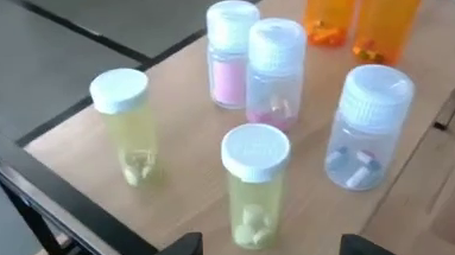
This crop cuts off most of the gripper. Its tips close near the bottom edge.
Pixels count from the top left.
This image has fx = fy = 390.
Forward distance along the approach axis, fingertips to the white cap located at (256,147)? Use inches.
Approximately 2.0 inches.
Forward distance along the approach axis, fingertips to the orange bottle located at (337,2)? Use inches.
Approximately 8.8 inches.
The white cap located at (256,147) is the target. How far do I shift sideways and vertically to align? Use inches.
0.2 inches to the left and 0.7 inches up.
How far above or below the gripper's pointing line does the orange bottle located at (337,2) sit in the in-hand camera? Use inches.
3.4 inches up.
